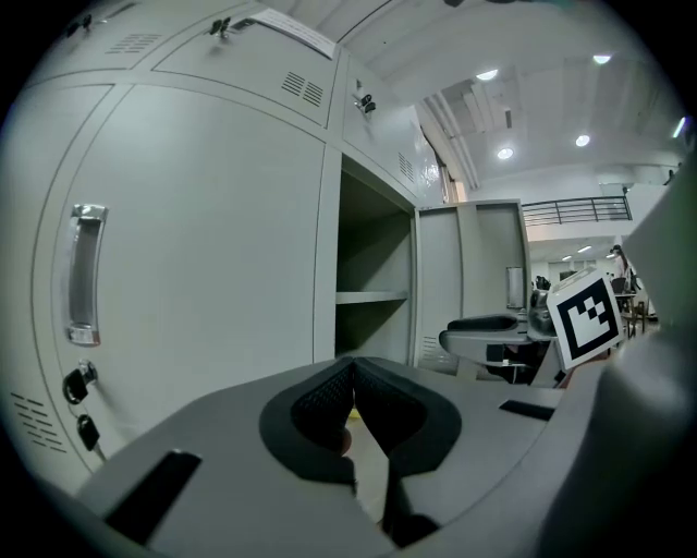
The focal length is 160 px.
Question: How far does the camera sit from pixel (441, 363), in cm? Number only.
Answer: 33.1

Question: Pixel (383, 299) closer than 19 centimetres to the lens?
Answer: no

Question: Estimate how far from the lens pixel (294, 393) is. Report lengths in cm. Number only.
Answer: 6.6

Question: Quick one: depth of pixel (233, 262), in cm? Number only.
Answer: 12.3

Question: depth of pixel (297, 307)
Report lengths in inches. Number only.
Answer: 6.4

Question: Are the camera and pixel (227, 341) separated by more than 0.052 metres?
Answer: yes

